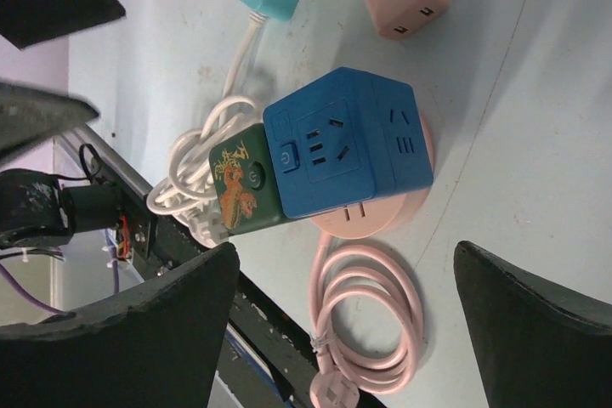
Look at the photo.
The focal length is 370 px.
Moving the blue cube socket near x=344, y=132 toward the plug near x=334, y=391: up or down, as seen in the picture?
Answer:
Down.
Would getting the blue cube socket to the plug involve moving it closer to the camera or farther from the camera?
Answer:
Farther.
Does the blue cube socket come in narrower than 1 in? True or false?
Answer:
False.
